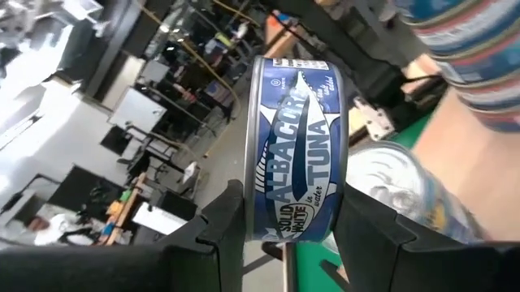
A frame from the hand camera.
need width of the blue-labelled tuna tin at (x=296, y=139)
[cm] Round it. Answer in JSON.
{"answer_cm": 3}
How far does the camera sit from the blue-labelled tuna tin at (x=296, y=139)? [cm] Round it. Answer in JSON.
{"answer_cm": 9}
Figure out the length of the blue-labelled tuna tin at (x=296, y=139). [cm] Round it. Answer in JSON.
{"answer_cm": 7}
